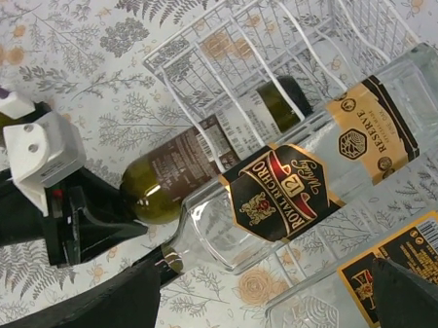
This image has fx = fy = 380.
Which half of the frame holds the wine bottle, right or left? right
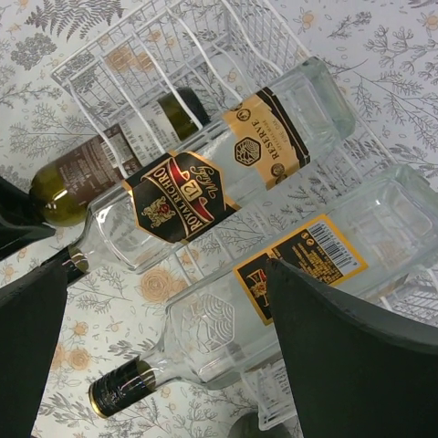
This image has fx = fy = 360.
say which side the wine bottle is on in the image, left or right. right
